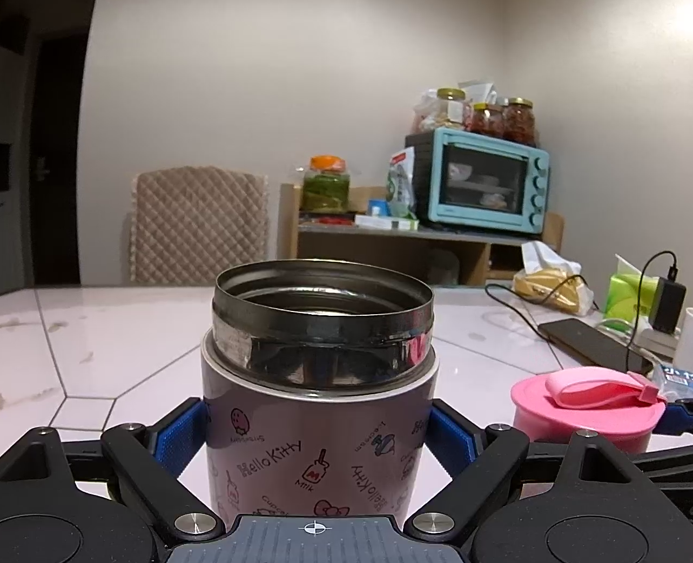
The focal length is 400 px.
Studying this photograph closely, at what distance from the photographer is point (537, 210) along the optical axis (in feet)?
4.02

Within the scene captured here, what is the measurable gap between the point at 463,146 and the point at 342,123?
42.2cm

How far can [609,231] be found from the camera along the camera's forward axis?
100.2cm

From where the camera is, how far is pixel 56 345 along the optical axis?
1.079 ft

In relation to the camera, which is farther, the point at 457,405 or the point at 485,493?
the point at 457,405

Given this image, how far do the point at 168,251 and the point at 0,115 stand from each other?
219.4 centimetres

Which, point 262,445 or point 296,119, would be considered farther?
point 296,119

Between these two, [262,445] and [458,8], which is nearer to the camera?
[262,445]

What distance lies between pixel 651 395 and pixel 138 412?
12.70 inches

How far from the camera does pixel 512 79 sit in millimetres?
1361

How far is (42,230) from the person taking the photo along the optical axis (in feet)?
7.69

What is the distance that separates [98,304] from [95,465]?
1.528ft

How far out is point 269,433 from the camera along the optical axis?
9.7cm

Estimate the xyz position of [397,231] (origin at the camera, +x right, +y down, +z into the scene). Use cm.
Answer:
(13.5, -13.2, 106.6)

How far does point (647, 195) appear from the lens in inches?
33.62

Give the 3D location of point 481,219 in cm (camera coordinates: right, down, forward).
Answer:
(42.1, -19.6, 120.6)

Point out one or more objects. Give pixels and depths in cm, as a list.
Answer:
- table (97, 331): 37.9 cm
- pink Hello Kitty bottle (321, 439): 9.6 cm

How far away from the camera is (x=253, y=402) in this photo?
0.318 feet
